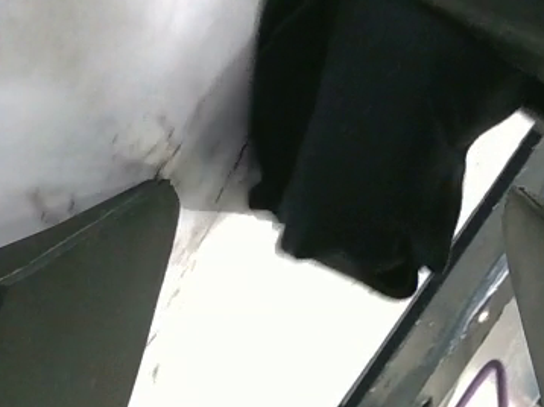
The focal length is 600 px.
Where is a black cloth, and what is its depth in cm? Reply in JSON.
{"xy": [373, 96], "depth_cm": 12.5}
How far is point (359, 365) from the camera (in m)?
0.299
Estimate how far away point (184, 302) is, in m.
0.181
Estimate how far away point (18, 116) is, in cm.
11.8
